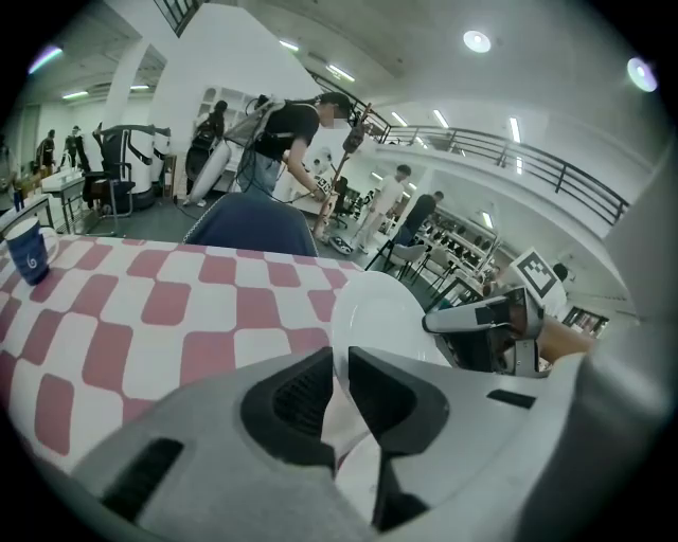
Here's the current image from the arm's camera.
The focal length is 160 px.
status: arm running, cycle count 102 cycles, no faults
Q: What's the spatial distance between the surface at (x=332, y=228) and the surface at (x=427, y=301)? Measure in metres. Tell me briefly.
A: It's about 2.53 meters.
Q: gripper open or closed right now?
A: Nearly closed
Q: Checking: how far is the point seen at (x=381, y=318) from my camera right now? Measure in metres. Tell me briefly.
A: 0.15 meters or so.
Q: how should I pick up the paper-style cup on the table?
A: Grip the sides gently, keep it upright
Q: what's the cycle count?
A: The cycle count is 102 cycles.
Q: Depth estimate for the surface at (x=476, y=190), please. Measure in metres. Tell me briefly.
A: Roughly 2.68 meters.
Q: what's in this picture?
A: A fisheye view from a gripper over a table with a checkered cloth, in a large white workspace with several people in the background.
